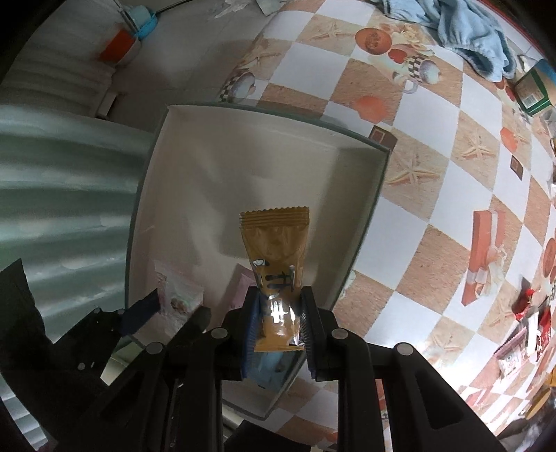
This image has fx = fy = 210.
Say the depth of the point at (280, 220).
0.100 m
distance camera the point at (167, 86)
0.930 m
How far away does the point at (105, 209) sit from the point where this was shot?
0.567 m
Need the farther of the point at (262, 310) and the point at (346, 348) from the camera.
the point at (262, 310)
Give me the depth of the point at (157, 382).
0.047 m
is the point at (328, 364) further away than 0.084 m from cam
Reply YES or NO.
NO
